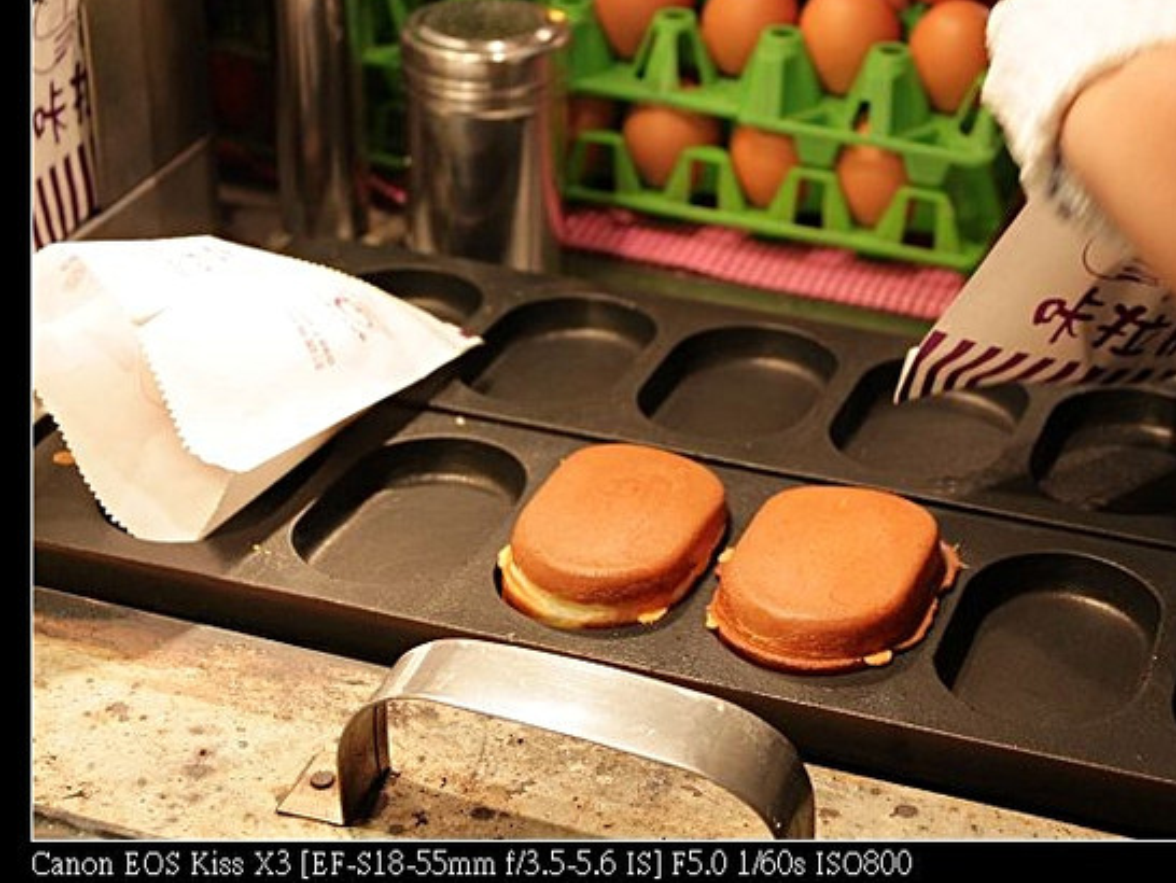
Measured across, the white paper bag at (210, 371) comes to 10.7 centimeters.
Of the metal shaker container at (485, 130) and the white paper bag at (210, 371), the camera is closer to the white paper bag.
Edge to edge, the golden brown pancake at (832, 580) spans 6.6 centimeters.
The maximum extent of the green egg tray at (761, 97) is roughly 30.8 centimeters.
